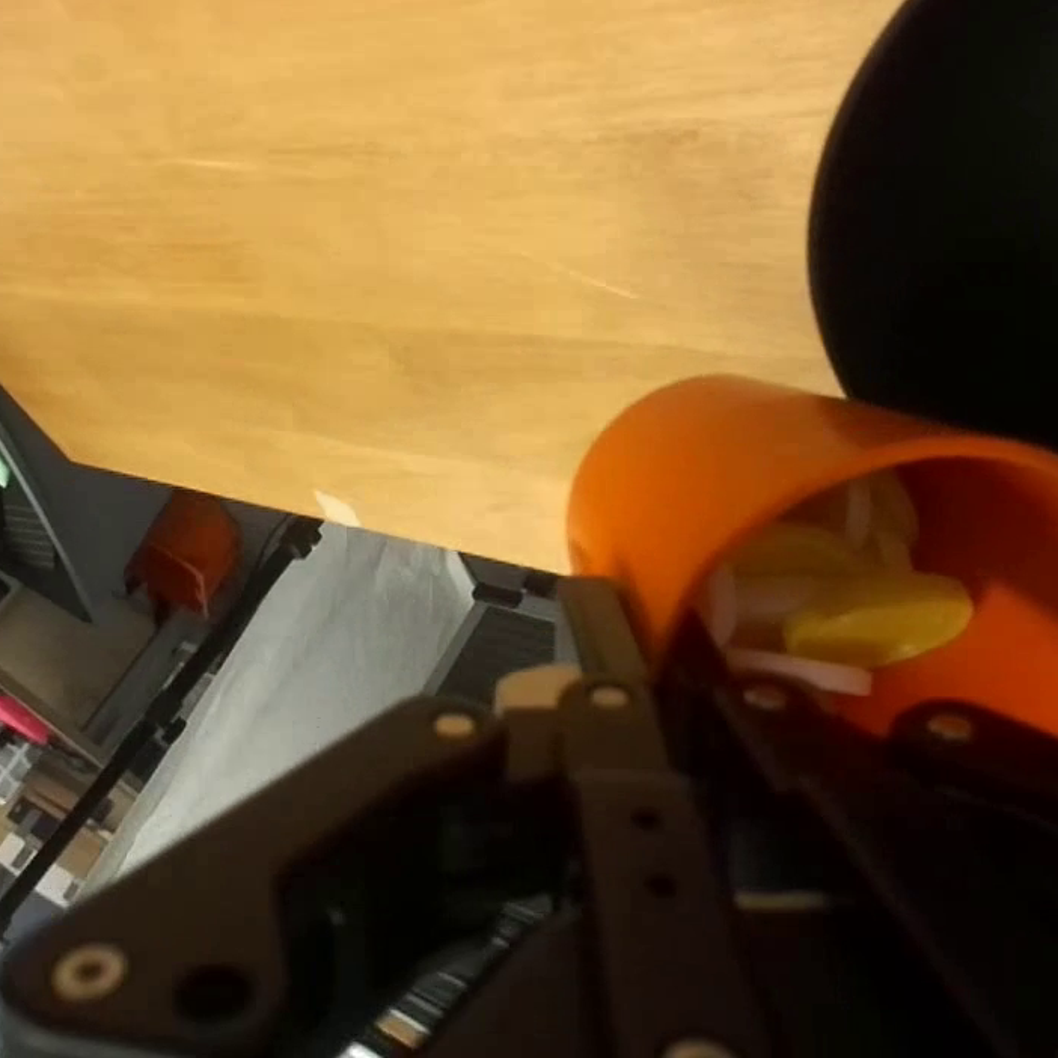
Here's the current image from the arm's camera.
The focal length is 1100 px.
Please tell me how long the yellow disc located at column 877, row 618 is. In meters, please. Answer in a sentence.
The longest measurement of the yellow disc located at column 877, row 618 is around 0.030 meters.
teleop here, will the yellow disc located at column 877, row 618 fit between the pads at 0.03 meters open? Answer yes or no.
yes
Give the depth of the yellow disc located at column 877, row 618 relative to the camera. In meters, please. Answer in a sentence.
The image puts the yellow disc located at column 877, row 618 at a depth of 0.171 meters.
